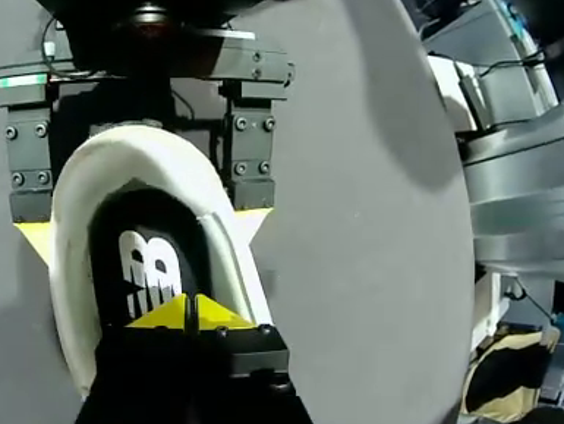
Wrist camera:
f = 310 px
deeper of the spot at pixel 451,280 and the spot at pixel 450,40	spot at pixel 450,40
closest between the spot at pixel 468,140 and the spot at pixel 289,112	spot at pixel 289,112
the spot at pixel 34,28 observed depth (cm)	14.0
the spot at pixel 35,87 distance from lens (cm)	8.6
